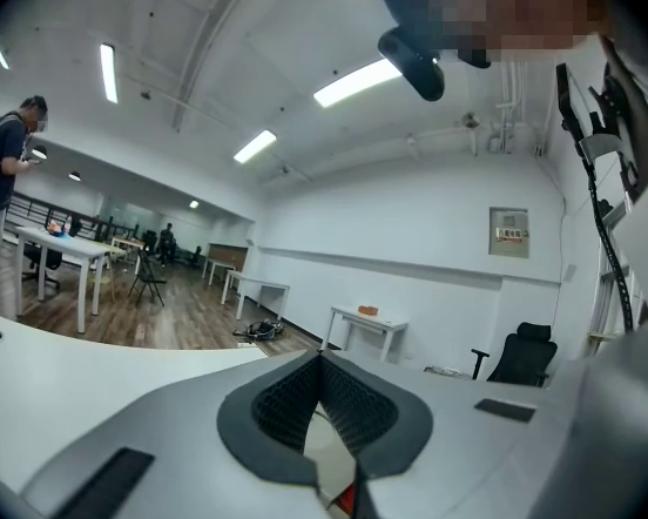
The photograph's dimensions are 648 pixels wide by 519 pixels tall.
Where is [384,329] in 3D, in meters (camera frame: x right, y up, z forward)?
(0.581, -0.665, 1.590)

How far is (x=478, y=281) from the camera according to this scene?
157.7cm

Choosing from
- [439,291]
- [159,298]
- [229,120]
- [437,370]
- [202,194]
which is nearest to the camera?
[437,370]

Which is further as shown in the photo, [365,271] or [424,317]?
[365,271]

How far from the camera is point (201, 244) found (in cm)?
547.7

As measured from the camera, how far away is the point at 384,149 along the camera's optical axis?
2.332m

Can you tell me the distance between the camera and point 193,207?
508.8cm

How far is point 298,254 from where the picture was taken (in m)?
3.449

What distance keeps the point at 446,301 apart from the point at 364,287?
1065 millimetres

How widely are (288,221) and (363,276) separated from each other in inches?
83.78

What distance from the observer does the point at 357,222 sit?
8.687 feet

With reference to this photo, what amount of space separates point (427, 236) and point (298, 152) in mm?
2666

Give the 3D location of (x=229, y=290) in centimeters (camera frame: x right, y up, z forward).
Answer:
(-269.2, -88.2, 465.4)

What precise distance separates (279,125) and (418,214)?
252.5cm

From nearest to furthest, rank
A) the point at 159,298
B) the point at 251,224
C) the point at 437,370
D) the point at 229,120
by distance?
the point at 437,370, the point at 159,298, the point at 229,120, the point at 251,224

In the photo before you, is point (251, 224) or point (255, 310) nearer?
point (255, 310)

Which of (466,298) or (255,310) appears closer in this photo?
(466,298)

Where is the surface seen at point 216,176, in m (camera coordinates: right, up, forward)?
(-2.466, 1.939, 3.531)

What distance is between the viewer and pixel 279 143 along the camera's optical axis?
291.1 cm

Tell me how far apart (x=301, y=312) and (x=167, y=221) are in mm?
5376

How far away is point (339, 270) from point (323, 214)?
3.562 ft

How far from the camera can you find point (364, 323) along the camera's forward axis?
1.800 m

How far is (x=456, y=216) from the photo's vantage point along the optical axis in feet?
5.845
